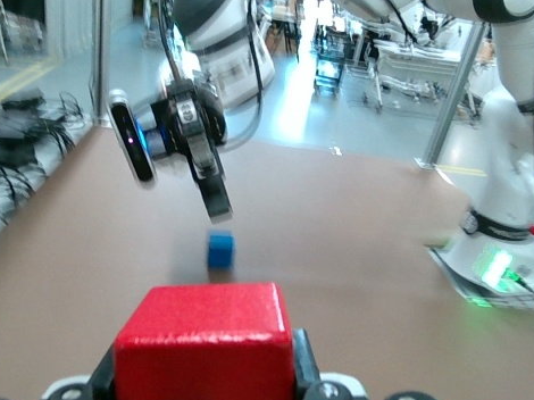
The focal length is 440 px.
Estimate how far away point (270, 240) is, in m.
0.993
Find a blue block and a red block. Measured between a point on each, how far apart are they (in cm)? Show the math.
Blue block: at (220, 248), depth ≈ 85.0 cm
Red block: at (203, 351), depth ≈ 11.9 cm
Offset in the image plane ≈ 8.1 cm
Depth offset = 85.0 − 11.9 = 73.1 cm
Total distance = √(offset in the image plane² + depth offset²) = √(8.1² + 73.1²) = 73.5 cm
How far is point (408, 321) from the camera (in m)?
0.813
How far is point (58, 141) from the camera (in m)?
1.275
